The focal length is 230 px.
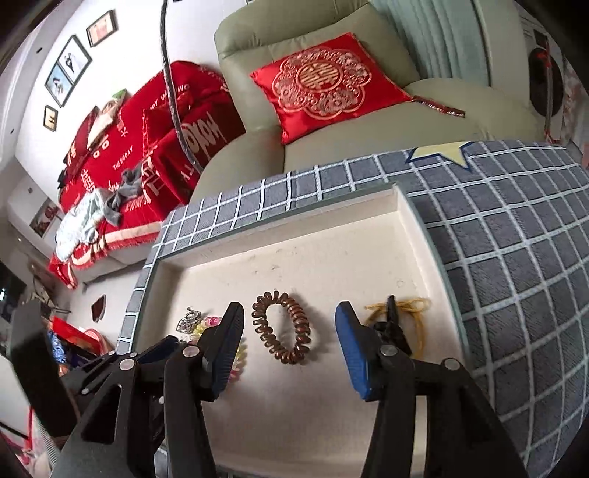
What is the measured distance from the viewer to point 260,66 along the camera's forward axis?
65.8 cm

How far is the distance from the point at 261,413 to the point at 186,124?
0.983m

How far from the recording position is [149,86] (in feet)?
2.995

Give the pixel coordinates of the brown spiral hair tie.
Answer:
[283, 336]

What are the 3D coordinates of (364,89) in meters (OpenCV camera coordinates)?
(0.219, -0.467, 0.503)

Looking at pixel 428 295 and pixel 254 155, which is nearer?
pixel 428 295

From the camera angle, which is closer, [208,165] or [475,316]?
[475,316]

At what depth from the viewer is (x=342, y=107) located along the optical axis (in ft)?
1.748

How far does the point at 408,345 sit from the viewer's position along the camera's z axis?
0.418 ft

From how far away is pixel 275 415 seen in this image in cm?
13.5

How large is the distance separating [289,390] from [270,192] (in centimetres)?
23.9

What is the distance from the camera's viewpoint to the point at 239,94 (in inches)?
29.53

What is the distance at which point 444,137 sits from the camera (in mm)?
339

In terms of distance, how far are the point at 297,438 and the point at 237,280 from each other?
0.517 feet

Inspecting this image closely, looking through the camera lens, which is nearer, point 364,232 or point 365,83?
point 364,232

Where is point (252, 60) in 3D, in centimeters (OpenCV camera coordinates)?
(-14.3, -76.1, 65.4)

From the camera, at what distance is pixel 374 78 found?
494 millimetres

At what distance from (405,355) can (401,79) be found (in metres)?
0.947
